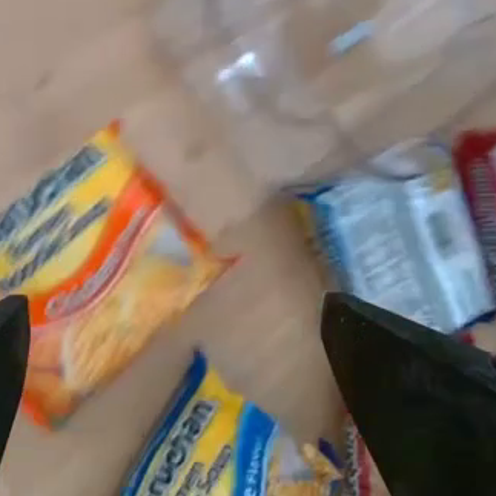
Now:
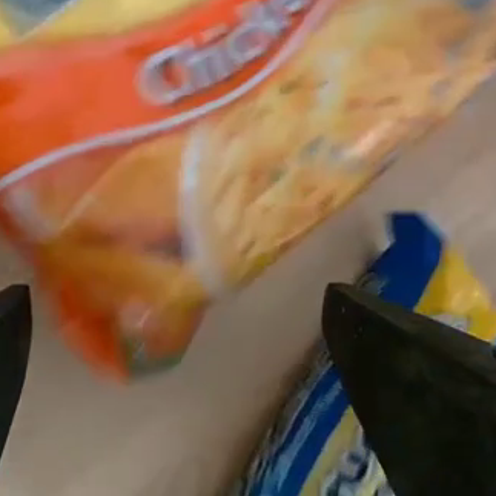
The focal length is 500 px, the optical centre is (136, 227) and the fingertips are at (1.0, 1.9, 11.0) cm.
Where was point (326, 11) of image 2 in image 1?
[122, 274]
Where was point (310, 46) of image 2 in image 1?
[116, 288]
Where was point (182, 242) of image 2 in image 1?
[61, 370]
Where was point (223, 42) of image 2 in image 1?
[78, 291]
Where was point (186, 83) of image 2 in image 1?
[63, 308]
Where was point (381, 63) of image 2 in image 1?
[146, 294]
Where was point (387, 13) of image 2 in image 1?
[148, 272]
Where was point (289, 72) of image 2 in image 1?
[107, 299]
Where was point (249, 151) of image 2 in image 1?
[92, 331]
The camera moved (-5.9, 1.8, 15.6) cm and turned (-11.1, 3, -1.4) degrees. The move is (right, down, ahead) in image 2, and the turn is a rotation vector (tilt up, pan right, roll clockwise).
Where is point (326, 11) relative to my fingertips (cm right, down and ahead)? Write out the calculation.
Same point in image 1: (122, 274)
Lens distortion: small
Without the rotation = (122, 274) rotated by (11.1, -3, 1.4) degrees = (96, 176)
Disparity in x = 96 - 326 = -230 px
Pixels from centre = 96 - 136 = -40 px
Depth = (focal length · move right - pixels from centre · move ahead) / disparity = (500 · (-5.9) - (-40) · 15.6) / (-230) = (-2950 - (-624)) / (-230) = -2326 / (-230) = 10.1 cm
Right of the camera = (x - centre x) · depth / focal length = (326 - 136) · 10.1 / 500 = 3.8 cm
Down from the camera = (y - centre y) · depth / focal length = (11 - 227) · 10.1 / 500 = -4.4 cm
Offset = (right, down, depth) - fingertips = (3.8, -4.4, 10.1) - (1.0, 1.9, 11.0) = (2.8, -6.3, -0.9) cm
Is that point where the fingertips would close? no
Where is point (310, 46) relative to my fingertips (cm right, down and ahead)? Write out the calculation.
Same point in image 1: (116, 288)
Lens distortion: small
Without the rotation = (116, 288) rotated by (11.1, -3, 1.4) degrees = (89, 190)
Disparity in x = 89 - 310 = -221 px
Pixels from centre = 89 - 136 = -47 px
Depth = (focal length · move right - pixels from centre · move ahead) / disparity = (500 · (-5.9) - (-47) · 15.6) / (-221) = (-2950 - (-733.2)) / (-221) = -2216.8 / (-221) = 10.0 cm
Right of the camera = (x - centre x) · depth / focal length = (310 - 136) · 10.0 / 500 = 3.5 cm
Down from the camera = (y - centre y) · depth / focal length = (46 - 227) · 10.0 / 500 = -3.6 cm
Offset = (right, down, depth) - fingertips = (3.5, -3.6, 10.0) - (1.0, 1.9, 11.0) = (2.5, -5.5, -1.0) cm
Is that point where the fingertips would close? no
